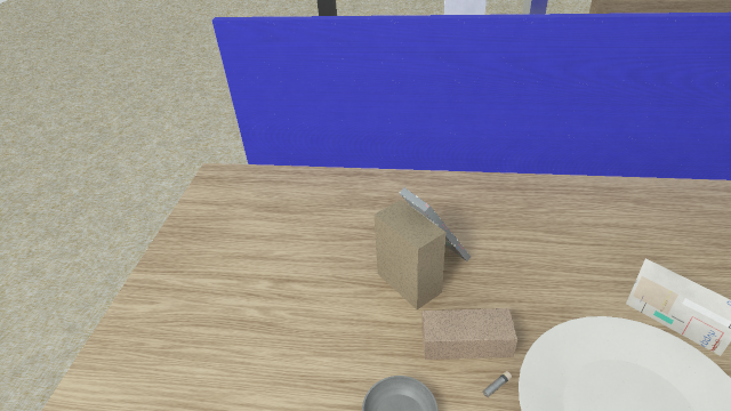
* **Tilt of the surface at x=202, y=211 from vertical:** 90°
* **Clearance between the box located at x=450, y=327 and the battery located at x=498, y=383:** 2.4 cm
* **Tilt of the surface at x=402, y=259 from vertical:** 0°
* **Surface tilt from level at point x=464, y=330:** 0°
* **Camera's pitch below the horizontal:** 40°
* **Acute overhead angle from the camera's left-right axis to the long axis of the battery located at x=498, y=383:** 37°
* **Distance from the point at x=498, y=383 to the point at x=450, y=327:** 9.1 cm
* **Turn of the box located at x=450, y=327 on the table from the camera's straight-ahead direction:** 87°
